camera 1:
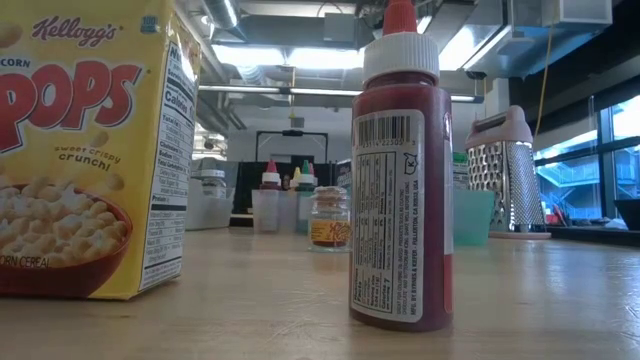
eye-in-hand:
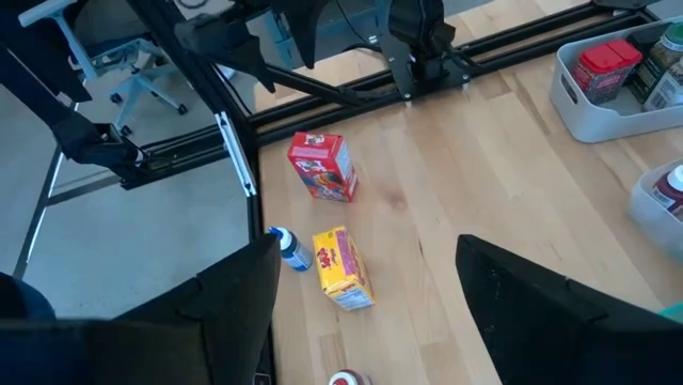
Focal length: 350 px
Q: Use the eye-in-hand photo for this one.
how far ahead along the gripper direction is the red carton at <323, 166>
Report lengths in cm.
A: Approx. 37.1 cm.
